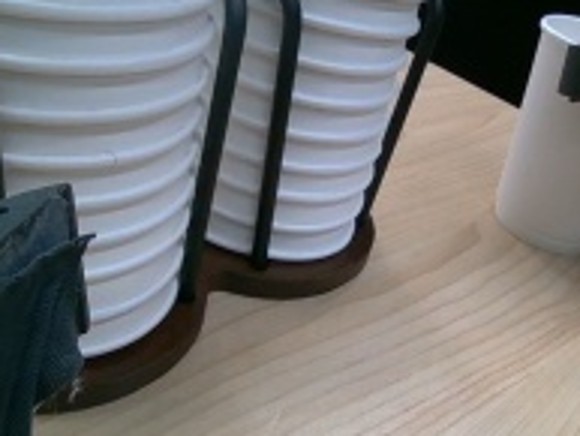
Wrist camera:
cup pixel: 572,142
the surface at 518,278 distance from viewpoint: 32.0 centimeters
